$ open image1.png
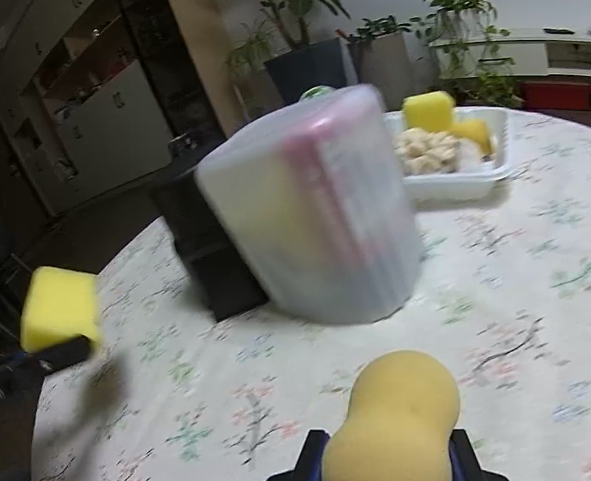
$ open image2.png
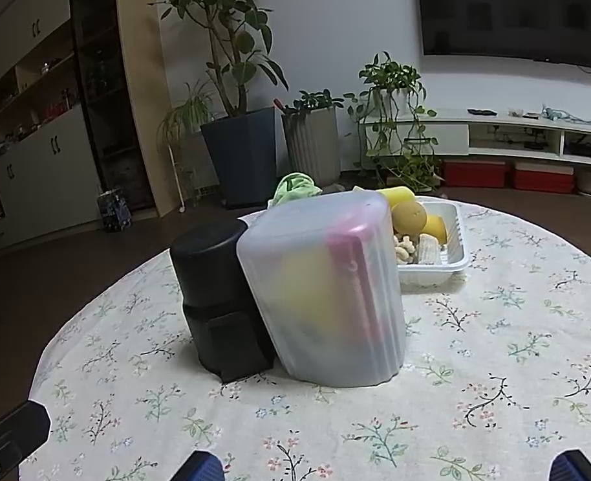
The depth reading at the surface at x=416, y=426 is 23.5 centimeters.
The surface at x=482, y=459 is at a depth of 19.7 centimeters.
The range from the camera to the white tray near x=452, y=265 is 36.0 centimeters.
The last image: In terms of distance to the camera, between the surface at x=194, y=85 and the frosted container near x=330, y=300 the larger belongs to the surface at x=194, y=85.
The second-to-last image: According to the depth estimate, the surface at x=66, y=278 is 26.1 centimeters from the camera.
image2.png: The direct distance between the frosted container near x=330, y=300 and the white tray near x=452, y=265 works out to 16.2 centimeters.
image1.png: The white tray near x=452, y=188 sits 29.9 centimeters from the camera.
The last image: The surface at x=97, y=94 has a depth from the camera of 243.6 centimeters.
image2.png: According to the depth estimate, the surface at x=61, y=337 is 46.7 centimeters from the camera.
